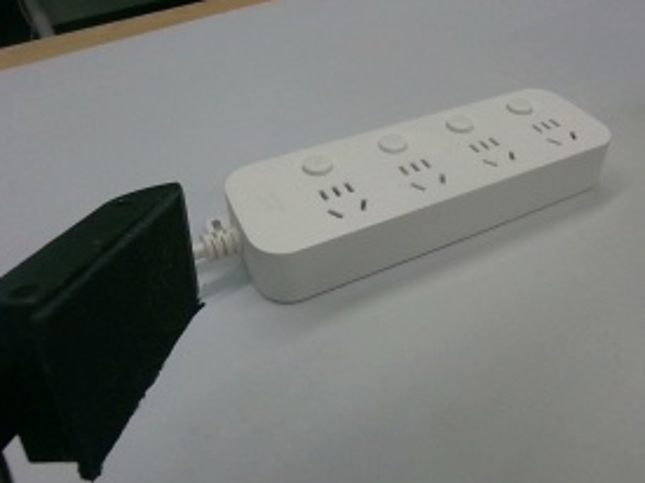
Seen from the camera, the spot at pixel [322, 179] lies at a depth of 0.249 m.
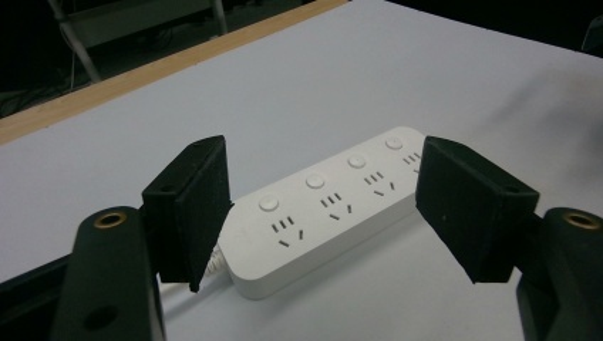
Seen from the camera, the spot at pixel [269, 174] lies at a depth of 0.303 m.
